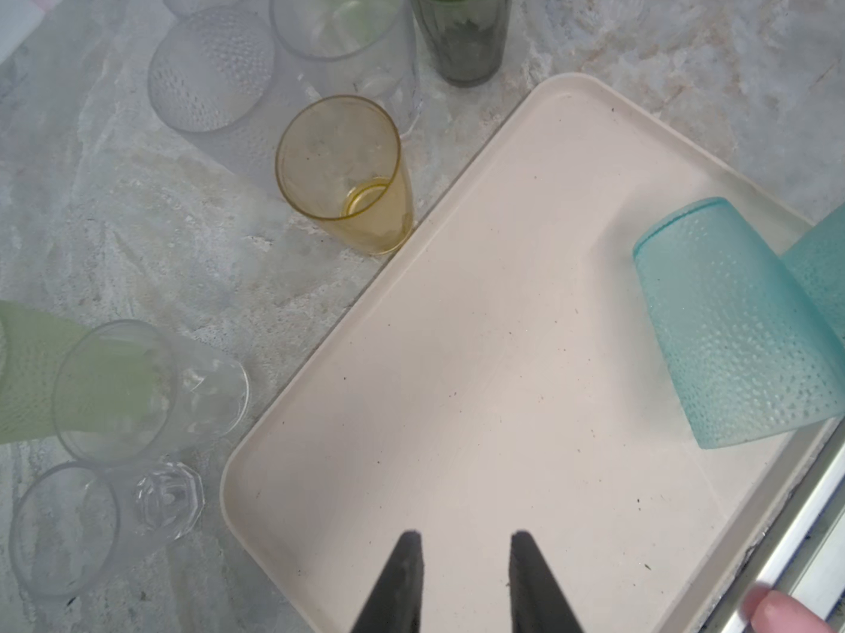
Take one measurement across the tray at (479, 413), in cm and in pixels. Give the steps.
Physical size ≈ 27.4 cm
Edges: (374, 281), (732, 564)
Size in the image = √((732 - 374)² + (564 - 281)²) = 456 px
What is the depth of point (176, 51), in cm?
23.0
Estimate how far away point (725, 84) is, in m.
0.296
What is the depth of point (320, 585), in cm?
25.7
